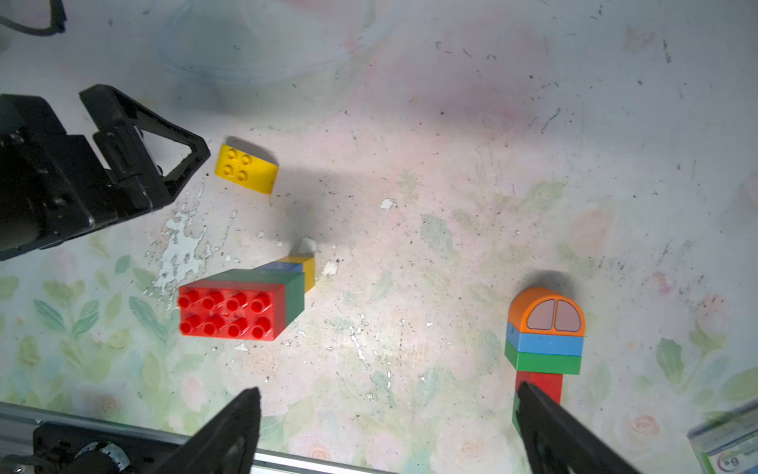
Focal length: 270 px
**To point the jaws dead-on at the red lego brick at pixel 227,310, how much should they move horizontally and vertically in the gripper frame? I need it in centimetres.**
Aligning the claw with the red lego brick at pixel 227,310 in the tool frame takes 10.2 cm left and 2.5 cm down.

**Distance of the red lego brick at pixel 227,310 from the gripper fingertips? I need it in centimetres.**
It's 12.9 cm.

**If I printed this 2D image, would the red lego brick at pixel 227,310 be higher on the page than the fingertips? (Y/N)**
Y.

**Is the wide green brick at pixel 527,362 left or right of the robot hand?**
That's right.

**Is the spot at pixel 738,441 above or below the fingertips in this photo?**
The spot at pixel 738,441 appears below the fingertips in the photo.

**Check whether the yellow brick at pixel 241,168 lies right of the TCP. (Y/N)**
N.

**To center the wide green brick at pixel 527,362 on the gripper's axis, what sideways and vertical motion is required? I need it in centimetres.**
It's 14.6 cm right and 13.3 cm down in the gripper's frame.

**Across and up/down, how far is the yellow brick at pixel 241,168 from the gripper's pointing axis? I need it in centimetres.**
The in-plane displacement from the gripper axis to the yellow brick at pixel 241,168 amounts to 15.0 cm left and 2.9 cm up.

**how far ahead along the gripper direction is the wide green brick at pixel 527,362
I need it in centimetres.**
About 13.2 cm along the axis.

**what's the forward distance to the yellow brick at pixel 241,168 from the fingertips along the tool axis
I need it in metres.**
About 0.220 m along the axis.

